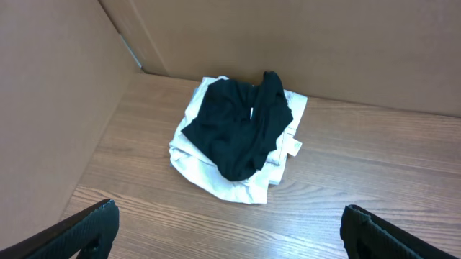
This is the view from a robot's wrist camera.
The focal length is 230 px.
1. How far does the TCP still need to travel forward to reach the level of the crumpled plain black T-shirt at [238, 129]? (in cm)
37.7 centimeters
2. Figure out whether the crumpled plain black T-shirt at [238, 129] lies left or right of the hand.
right
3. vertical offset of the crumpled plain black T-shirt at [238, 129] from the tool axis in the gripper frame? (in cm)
14.7 centimeters down
